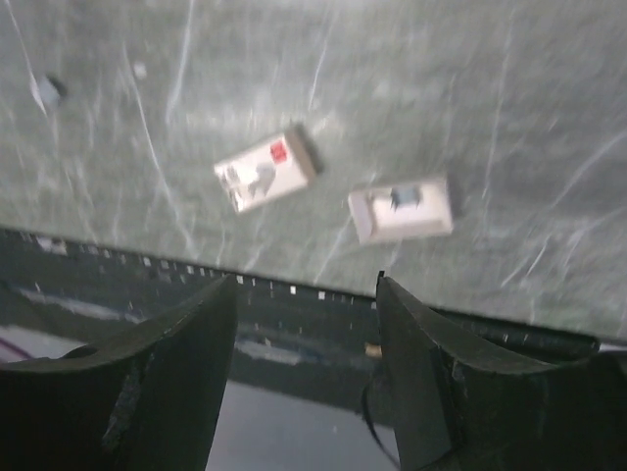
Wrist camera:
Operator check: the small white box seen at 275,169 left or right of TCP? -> For the small white box seen at 275,169, it's left.
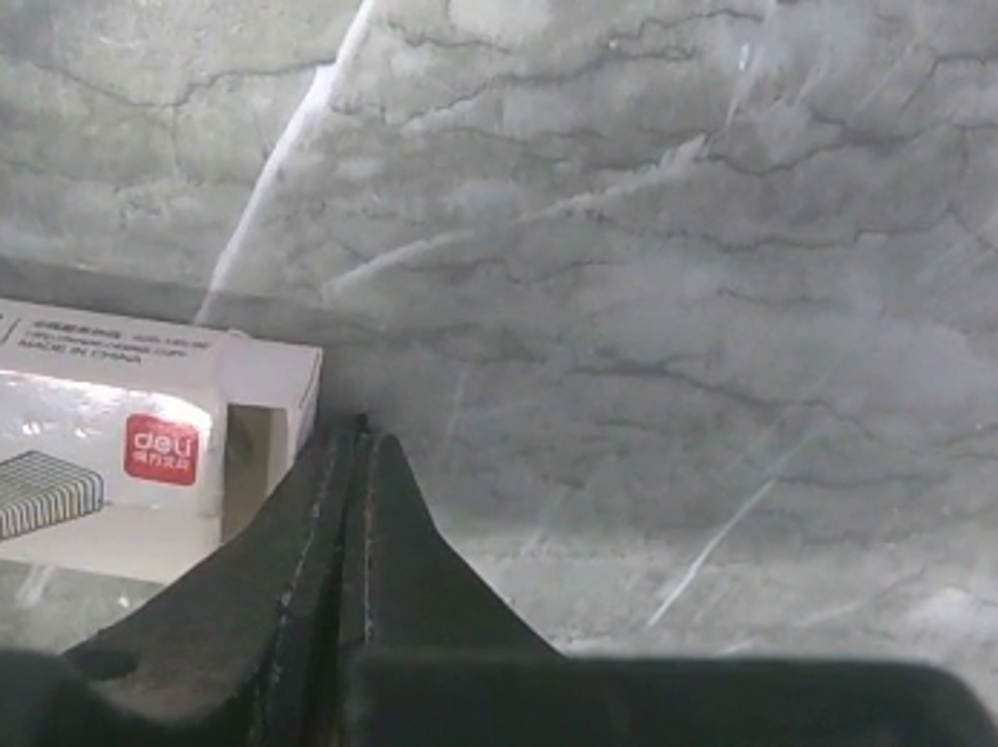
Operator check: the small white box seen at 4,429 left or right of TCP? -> For the small white box seen at 4,429, it's left.
